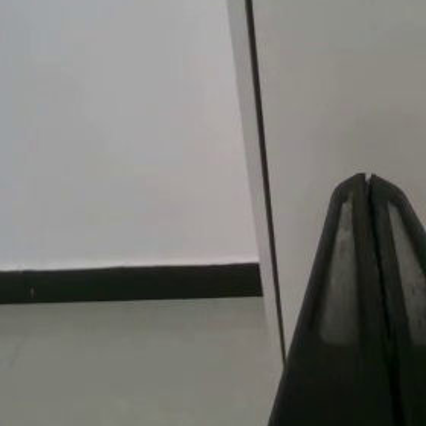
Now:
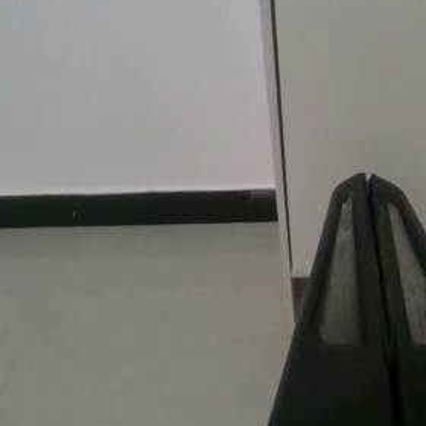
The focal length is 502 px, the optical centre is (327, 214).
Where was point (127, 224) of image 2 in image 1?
[93, 302]
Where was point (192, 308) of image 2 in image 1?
[165, 417]
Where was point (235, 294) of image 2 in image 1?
[217, 398]
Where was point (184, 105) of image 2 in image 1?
[155, 173]
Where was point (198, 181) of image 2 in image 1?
[176, 255]
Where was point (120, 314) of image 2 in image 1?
[78, 425]
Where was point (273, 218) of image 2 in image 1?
[265, 295]
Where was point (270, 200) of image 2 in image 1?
[261, 275]
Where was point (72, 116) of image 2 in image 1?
[19, 185]
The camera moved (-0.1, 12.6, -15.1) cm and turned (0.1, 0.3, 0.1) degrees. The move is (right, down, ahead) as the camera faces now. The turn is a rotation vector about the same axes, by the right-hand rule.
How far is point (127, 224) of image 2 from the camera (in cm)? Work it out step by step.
In image 1: (93, 302)
Lens distortion: small
With the camera's turn undone = (93, 302) rotated by (-0.1, -0.3, -0.1) degrees = (90, 304)
Disparity in y = 304 − 224 = 80 px
Pixels from centre = 304 − 214 = 90 px
Depth = (focal length × move down − pixels from centre × move ahead) / disparity = (502 × 12.6 − 90 × (-15.1)) / 80 = (6325.2 − (-1359)) / 80 = 7684.2 / 80 = 96.1 cm
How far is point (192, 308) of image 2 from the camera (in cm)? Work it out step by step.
In image 1: (165, 417)
Lens distortion: small
With the camera's turn undone = (165, 417) rotated by (-0.1, -0.3, -0.1) degrees = (162, 419)
Disparity in y = 419 − 308 = 111 px
Pixels from centre = 419 − 214 = 205 px
Depth = (focal length × move down − pixels from centre × move ahead) / disparity = (502 × 12.6 − 205 × (-15.1)) / 111 = (6325.2 − (-3095.5)) / 111 = 9420.7 / 111 = 84.9 cm
